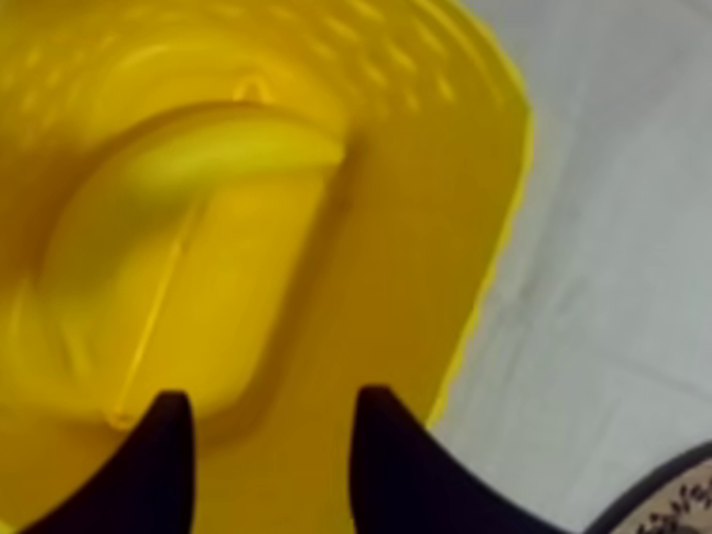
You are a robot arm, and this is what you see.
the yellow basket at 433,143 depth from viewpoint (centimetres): 29.6
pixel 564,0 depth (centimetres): 37.6
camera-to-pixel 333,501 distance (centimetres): 25.7
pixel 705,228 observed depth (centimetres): 39.9
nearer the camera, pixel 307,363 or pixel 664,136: pixel 307,363
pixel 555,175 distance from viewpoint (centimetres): 37.4
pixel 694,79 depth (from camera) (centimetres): 39.7
